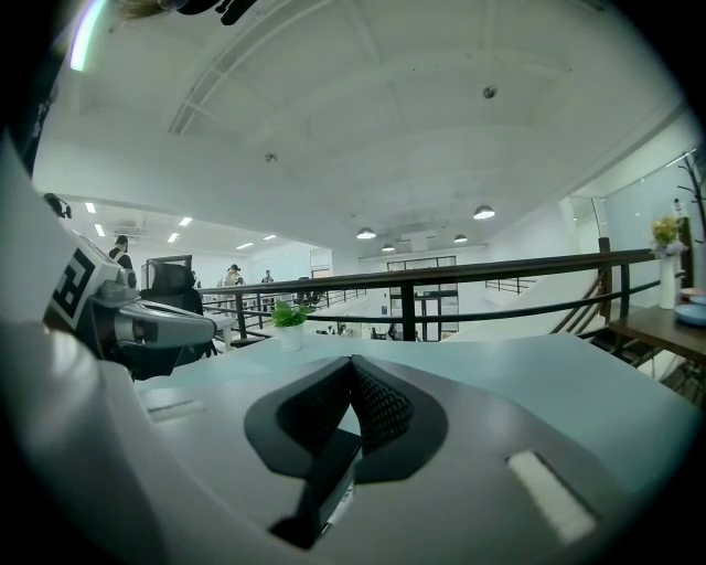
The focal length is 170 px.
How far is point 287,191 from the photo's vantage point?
3377 mm

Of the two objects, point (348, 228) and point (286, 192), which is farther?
point (348, 228)

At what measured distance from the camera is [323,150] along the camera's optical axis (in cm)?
276.9

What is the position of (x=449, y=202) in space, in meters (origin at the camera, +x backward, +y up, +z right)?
(-4.619, 2.304, 3.041)

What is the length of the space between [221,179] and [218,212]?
0.576m

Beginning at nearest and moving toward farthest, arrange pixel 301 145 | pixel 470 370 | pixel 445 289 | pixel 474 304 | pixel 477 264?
pixel 470 370 → pixel 477 264 → pixel 301 145 → pixel 474 304 → pixel 445 289

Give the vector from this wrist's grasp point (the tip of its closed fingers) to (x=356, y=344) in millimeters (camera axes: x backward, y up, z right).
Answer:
(-496, -209, 20)

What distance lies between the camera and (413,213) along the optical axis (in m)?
5.486

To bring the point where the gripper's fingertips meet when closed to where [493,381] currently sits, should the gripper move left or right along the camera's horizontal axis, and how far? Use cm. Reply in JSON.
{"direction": "right", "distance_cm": 31.3}

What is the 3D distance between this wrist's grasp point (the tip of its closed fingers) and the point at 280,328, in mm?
518

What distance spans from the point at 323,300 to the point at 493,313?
496.2 cm

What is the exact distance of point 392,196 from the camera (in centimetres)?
451.8

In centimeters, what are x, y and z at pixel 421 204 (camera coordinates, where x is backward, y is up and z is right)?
(-489.8, 226.1, 219.5)

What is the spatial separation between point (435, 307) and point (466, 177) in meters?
4.895

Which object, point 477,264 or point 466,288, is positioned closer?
point 477,264

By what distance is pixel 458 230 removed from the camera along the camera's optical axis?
17.492 ft

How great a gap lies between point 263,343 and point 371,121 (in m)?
3.336

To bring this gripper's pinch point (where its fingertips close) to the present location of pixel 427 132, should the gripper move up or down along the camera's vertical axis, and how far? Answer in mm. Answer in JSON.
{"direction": "up", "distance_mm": 2673}

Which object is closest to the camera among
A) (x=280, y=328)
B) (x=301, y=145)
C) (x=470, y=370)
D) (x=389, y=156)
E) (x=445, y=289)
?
(x=470, y=370)

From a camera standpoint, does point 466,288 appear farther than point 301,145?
Yes

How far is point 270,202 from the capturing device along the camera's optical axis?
3.119 metres

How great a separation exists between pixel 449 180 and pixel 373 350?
15.726ft

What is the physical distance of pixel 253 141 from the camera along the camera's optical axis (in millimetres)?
2196

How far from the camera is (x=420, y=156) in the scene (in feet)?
9.770

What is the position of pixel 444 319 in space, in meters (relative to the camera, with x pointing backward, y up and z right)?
(-0.712, -0.206, 0.424)

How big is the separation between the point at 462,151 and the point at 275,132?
3661 millimetres

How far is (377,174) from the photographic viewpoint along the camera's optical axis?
361.7cm
